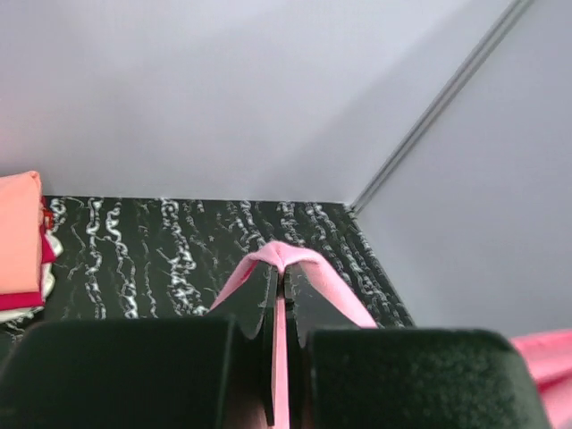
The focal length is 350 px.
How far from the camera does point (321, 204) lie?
1.14 m

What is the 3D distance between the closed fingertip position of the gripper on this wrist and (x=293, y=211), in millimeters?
912

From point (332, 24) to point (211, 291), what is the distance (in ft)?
1.96

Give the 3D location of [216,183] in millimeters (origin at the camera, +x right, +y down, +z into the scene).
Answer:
(-184, -89, 910)

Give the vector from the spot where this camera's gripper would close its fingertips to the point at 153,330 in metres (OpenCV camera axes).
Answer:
(-0.011, -0.008, -0.116)

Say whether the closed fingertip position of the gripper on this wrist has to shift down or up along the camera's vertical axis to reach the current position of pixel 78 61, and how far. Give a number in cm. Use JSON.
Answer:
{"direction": "up", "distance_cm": 27.4}

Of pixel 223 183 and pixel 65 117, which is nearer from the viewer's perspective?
pixel 65 117

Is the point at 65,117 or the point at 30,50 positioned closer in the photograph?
the point at 30,50

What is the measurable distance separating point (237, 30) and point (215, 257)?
0.48 metres

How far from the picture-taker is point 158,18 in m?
0.55

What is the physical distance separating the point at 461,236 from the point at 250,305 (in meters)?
0.95

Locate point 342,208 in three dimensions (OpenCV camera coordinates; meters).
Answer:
(0.186, -0.031, 1.175)

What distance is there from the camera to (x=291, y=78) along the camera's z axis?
73.1 cm

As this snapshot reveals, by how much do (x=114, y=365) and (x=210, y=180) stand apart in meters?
0.88

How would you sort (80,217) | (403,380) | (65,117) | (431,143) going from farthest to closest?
(431,143) > (80,217) > (65,117) > (403,380)

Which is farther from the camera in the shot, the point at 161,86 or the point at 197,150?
the point at 197,150

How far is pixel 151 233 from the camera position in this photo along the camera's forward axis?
794mm

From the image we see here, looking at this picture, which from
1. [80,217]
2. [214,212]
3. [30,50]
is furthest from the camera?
[214,212]

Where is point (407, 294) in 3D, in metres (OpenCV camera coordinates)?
(0.357, 0.227, 1.028)

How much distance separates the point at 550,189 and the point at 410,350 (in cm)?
90.8

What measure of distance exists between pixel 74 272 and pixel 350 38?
71.6 cm

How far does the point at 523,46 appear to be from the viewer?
792 millimetres

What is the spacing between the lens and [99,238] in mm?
733

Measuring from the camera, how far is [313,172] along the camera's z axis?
1012 mm

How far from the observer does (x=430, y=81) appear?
0.89 metres

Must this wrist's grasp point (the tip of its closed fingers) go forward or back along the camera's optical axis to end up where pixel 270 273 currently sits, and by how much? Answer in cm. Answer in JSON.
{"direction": "back", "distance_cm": 3.8}

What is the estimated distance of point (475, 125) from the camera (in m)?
0.89
